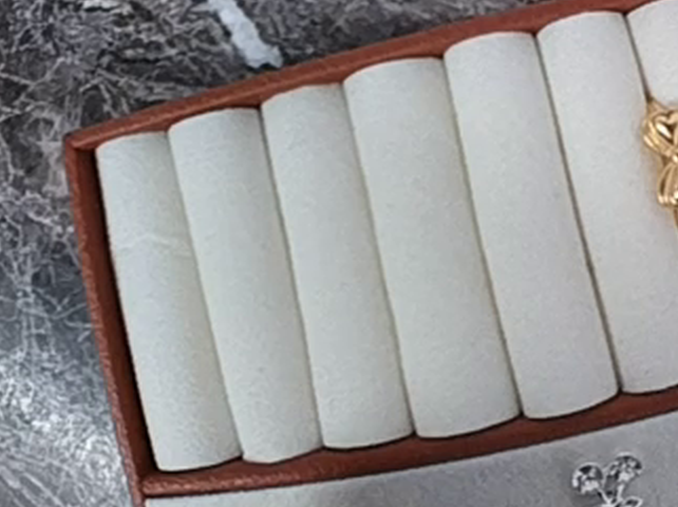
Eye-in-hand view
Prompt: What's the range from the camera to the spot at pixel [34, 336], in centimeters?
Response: Approximately 14.5 cm

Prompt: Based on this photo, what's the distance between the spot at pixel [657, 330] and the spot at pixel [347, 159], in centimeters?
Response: Approximately 5.3 cm

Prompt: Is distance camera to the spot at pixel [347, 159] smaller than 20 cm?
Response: Yes

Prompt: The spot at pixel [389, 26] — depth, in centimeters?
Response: Approximately 12.8 cm

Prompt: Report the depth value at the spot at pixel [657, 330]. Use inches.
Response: Approximately 3.8 in

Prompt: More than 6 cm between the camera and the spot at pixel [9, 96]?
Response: Yes

